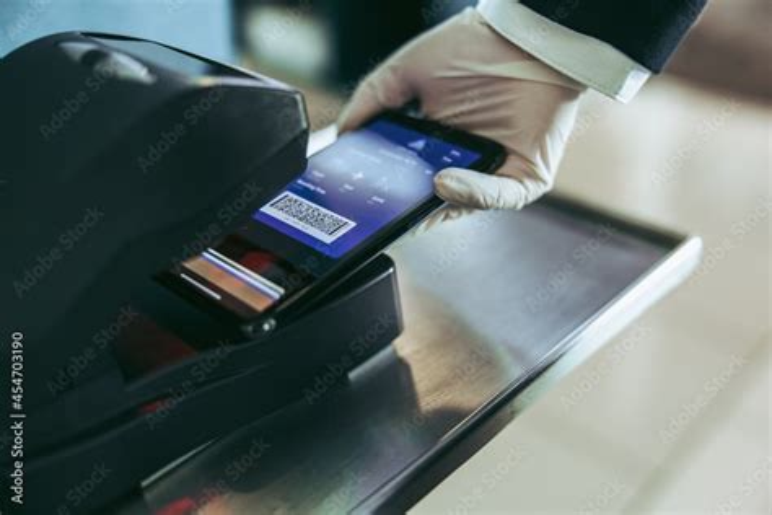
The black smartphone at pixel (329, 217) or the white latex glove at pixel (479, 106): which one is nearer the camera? black smartphone
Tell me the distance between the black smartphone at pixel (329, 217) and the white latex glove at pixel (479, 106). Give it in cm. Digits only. 12.1
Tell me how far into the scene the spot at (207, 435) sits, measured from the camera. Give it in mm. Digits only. 493
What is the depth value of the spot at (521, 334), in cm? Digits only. 55.9
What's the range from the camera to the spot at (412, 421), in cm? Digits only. 51.4
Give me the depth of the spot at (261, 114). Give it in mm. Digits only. 459
